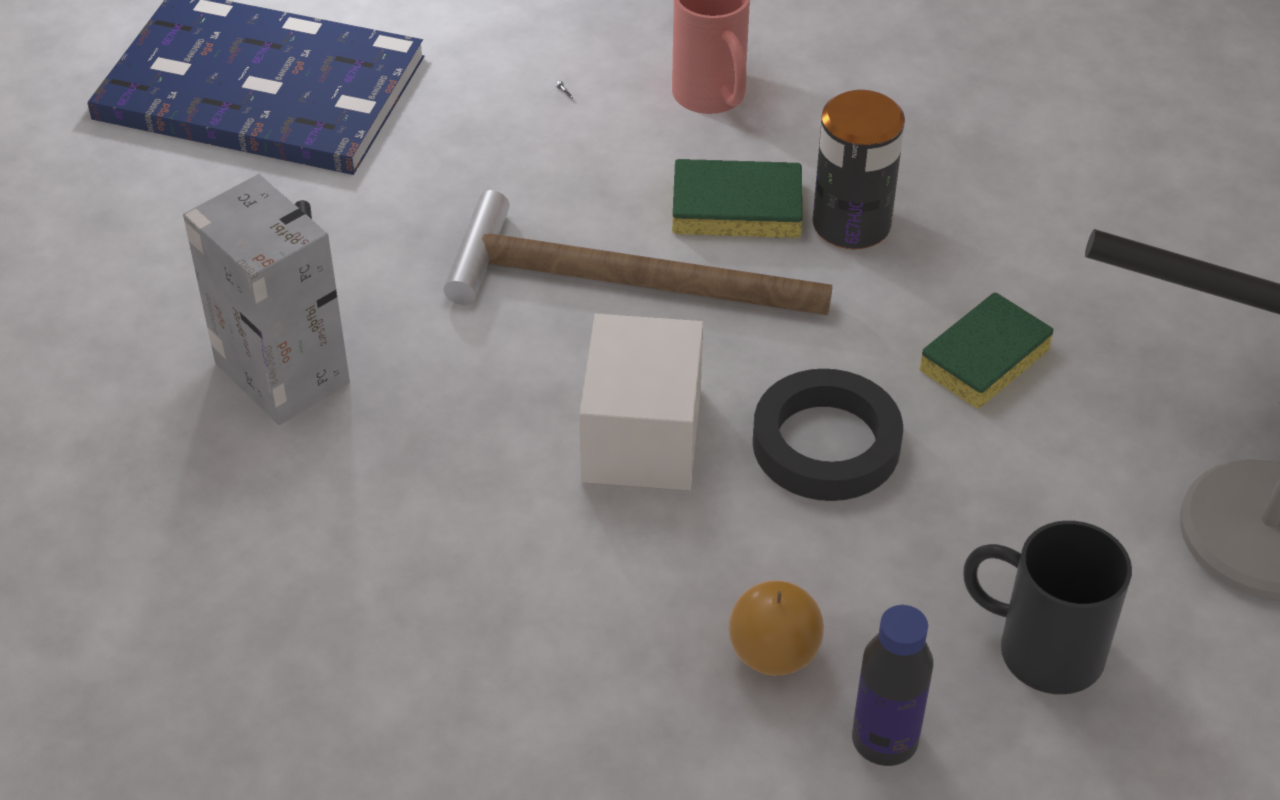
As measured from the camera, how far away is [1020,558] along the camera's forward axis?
4.497 feet

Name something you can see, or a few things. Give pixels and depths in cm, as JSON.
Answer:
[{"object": "book", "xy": [259, 82], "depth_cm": 182.3}, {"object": "mug", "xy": [710, 54], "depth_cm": 177.8}]

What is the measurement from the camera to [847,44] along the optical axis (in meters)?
1.894

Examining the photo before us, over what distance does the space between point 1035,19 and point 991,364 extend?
47.5 centimetres

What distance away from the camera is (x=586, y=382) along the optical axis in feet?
4.934

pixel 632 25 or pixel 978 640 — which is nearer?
pixel 978 640

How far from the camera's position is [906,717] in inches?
52.54

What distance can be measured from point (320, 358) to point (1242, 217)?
30.72 inches

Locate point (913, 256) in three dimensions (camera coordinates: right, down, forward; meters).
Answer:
(0.226, -0.119, 1.706)

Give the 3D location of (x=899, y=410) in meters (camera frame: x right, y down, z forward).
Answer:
(0.196, 0.008, 1.558)

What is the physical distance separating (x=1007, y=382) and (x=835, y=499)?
0.182 m

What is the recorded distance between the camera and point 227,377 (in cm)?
161.1

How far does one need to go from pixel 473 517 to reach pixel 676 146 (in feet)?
1.455

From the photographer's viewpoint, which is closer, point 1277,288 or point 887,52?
point 1277,288

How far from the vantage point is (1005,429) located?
1578 millimetres

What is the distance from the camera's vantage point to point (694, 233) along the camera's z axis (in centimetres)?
171.8

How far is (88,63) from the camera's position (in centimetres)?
187.1
